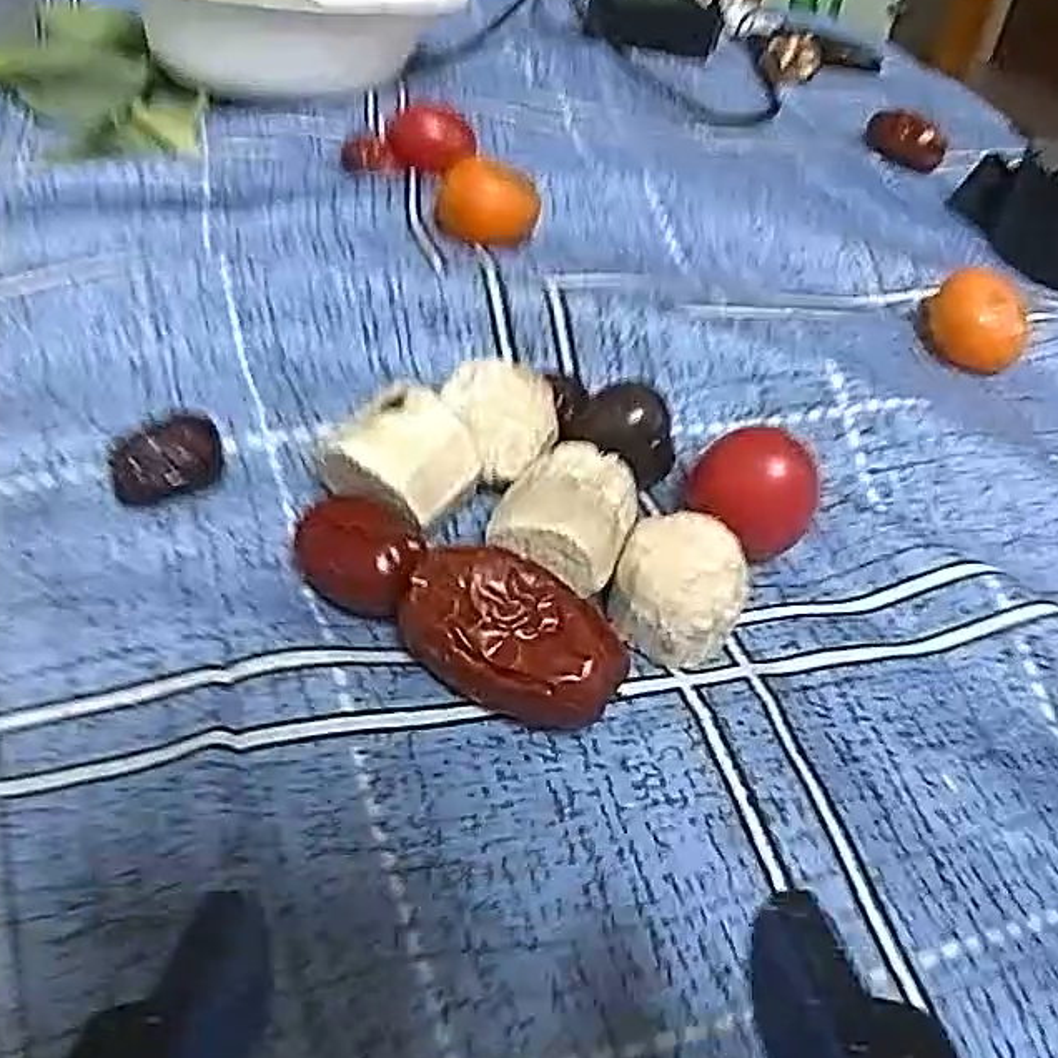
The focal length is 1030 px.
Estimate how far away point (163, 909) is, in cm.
15.8
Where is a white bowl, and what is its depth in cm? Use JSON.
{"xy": [351, 7], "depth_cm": 31.5}
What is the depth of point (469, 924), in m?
0.166
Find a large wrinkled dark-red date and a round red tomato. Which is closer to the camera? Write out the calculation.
Large wrinkled dark-red date: pixel (499, 629), depth ≈ 18.4 cm
Round red tomato: pixel (759, 479), depth ≈ 21.7 cm
Compare the depths: 18.4 < 21.7
Closer to the camera: large wrinkled dark-red date
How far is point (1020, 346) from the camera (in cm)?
30.2
